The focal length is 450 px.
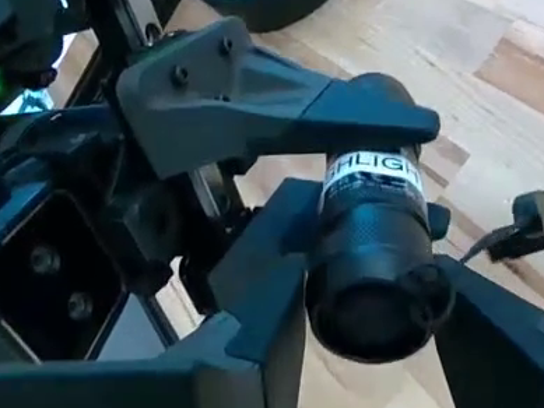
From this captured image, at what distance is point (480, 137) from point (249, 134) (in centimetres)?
20.8

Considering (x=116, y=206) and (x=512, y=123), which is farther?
(x=512, y=123)

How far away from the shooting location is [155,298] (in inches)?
17.72

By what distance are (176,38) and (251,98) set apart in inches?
1.06

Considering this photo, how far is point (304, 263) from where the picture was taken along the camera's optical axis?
0.326 feet

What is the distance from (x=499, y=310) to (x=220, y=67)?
10.5cm

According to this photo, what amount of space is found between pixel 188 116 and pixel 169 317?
340mm

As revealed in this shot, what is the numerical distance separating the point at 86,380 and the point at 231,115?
3.61 inches

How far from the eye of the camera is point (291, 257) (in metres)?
0.103

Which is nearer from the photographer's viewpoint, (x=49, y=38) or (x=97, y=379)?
(x=97, y=379)

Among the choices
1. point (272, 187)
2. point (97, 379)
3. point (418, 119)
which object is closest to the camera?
point (97, 379)

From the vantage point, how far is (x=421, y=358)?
0.274 metres

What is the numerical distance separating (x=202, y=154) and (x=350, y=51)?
269 millimetres

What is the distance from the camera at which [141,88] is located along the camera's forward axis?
0.120m

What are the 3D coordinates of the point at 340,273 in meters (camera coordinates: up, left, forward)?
(-0.013, -0.013, 0.083)

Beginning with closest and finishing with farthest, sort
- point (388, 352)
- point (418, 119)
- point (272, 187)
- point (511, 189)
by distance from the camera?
point (388, 352), point (418, 119), point (511, 189), point (272, 187)

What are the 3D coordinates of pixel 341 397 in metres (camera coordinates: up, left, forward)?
(-0.131, -0.048, 0.304)

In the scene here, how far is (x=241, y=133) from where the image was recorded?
0.405 ft

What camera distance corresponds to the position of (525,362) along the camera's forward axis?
0.189 ft

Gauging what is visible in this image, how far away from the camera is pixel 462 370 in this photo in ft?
0.265

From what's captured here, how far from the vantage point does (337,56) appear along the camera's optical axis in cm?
36.8

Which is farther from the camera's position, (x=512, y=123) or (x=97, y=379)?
(x=512, y=123)

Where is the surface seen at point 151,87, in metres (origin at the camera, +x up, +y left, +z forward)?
(0.030, 0.031, 0.122)
